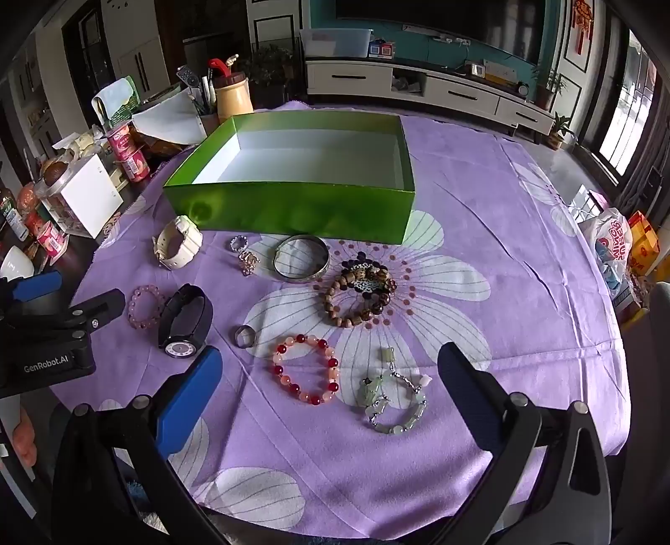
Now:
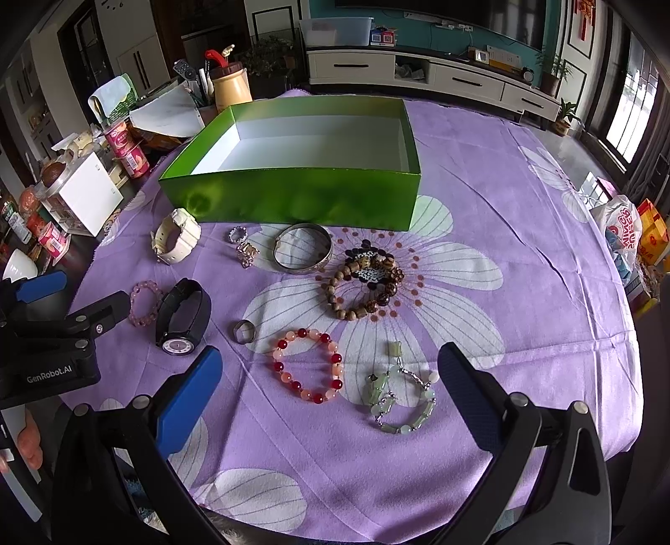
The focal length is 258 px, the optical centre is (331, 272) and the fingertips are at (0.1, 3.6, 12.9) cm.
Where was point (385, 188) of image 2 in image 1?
[380, 203]
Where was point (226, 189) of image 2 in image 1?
[227, 199]
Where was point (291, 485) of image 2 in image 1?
[289, 483]
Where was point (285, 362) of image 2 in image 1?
[284, 366]
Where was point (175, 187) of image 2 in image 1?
[178, 195]
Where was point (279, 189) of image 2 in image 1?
[279, 202]
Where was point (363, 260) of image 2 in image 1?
[359, 272]
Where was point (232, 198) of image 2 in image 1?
[233, 208]
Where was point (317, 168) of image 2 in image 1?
[316, 183]
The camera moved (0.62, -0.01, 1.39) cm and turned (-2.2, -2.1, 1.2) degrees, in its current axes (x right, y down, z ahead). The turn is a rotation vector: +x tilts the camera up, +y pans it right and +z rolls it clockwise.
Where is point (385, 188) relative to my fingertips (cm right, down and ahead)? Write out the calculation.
Same point in image 1: (380, 203)
Lens distortion: small
With the camera's turn undone = (380, 203) rotated by (2.2, 2.1, -1.2) degrees = (389, 191)
Parallax in x = 389 - 385 = 4 px, too small to triangulate
Depth by eye ~ 21.2 cm
Right of the camera ~ 4.7 cm
Down from the camera ~ -7.3 cm
Offset = (right, down, depth) - fingertips = (4.7, -7.3, 21.2) - (0.1, 3.6, 12.9) = (4.6, -10.9, 8.3) cm
Between the fingers? no
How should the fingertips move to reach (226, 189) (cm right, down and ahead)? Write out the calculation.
Same point in image 1: (227, 199)
Lens distortion: too large to triangulate
Depth by eye ~ 23.5 cm
Right of the camera ~ -10.6 cm
Down from the camera ~ -8.3 cm
Offset = (right, down, depth) - fingertips = (-10.6, -8.3, 23.5) - (0.1, 3.6, 12.9) = (-10.7, -11.9, 10.6) cm
Between the fingers? no
